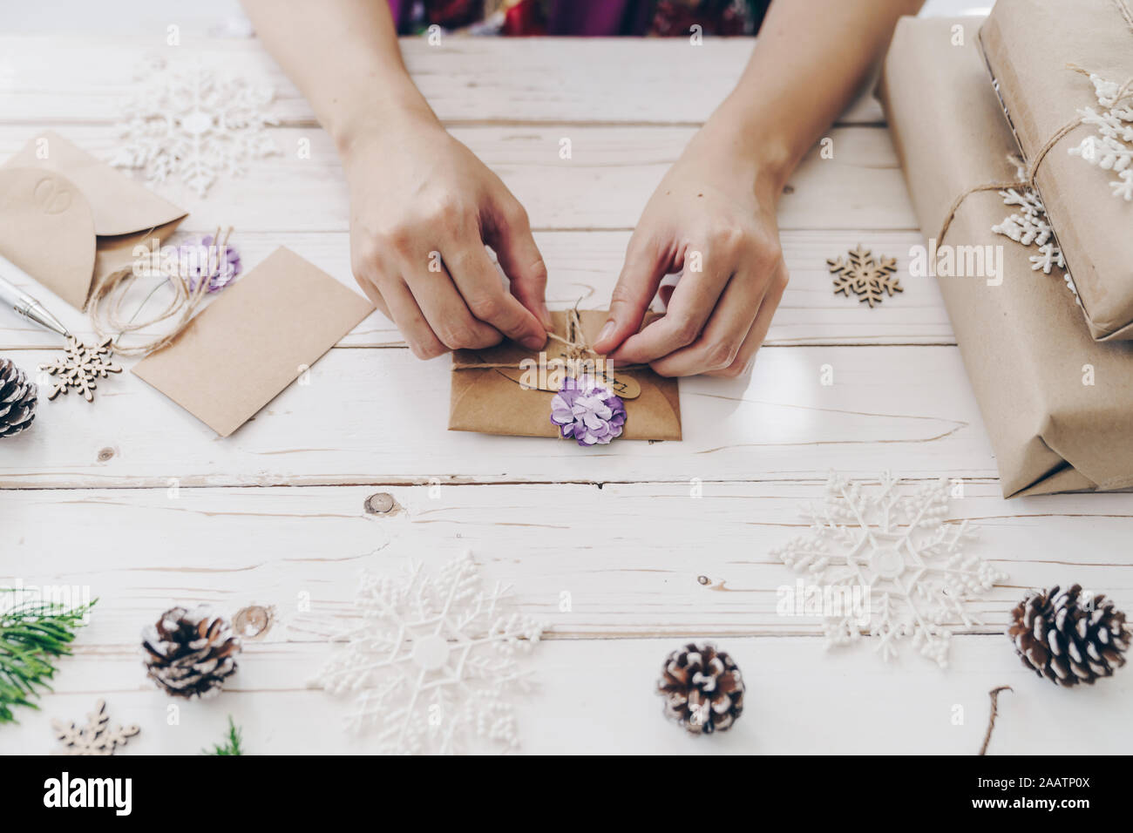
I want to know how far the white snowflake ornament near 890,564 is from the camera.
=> 0.449 m
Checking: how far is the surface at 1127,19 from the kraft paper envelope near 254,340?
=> 0.466 m
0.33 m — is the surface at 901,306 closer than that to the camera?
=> No
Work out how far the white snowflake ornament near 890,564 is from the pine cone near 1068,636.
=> 0.081 m
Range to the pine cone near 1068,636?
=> 0.414 m
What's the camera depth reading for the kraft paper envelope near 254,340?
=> 0.487 m
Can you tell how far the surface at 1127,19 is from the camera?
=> 0.458 m
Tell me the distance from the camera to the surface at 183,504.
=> 0.450 m
